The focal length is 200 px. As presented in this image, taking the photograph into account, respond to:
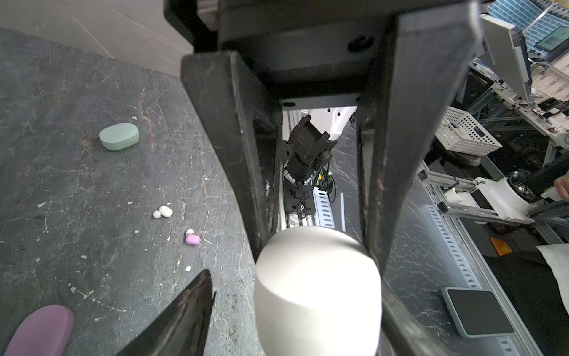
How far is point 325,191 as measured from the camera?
0.494m

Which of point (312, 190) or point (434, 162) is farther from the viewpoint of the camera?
point (434, 162)

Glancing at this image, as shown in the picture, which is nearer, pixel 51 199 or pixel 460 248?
pixel 51 199

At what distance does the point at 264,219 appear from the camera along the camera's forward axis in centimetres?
8.0

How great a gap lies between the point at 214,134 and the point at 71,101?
53.9 centimetres

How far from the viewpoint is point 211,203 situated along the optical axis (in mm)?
378

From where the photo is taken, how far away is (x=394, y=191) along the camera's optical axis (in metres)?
0.062

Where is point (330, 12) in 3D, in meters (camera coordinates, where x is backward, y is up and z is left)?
(-0.053, 0.039, -0.012)

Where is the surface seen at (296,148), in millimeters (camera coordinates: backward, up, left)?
(-380, 36, -23)

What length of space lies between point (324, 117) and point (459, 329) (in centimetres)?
46.5

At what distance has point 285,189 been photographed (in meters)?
0.448

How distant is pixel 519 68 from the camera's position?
17.18 inches

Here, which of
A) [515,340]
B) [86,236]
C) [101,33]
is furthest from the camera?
[101,33]

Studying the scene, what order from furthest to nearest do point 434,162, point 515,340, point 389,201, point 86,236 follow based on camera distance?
1. point 434,162
2. point 515,340
3. point 86,236
4. point 389,201

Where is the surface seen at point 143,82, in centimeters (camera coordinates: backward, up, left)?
(-50.0, 20.2, 35.5)

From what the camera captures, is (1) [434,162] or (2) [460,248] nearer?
(2) [460,248]

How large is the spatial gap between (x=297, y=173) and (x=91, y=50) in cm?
64.8

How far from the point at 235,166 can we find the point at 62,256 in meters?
0.358

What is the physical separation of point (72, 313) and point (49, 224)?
0.407 feet

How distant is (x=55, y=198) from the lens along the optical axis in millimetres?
299

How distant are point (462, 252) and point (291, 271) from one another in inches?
27.36

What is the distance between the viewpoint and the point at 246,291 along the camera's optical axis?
1.029ft

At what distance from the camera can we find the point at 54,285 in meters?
0.248
